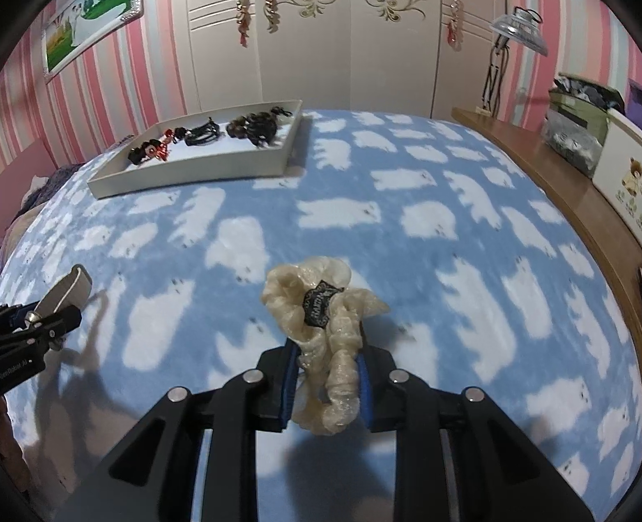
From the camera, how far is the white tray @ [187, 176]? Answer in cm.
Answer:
26.3 cm
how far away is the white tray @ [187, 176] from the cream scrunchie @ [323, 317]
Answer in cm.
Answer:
25.5 cm
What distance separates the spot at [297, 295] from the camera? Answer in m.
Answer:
0.123 m
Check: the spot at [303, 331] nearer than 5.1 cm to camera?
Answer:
Nope
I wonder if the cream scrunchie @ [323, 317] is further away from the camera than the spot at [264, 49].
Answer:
Nope
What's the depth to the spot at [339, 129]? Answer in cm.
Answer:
36.2 cm
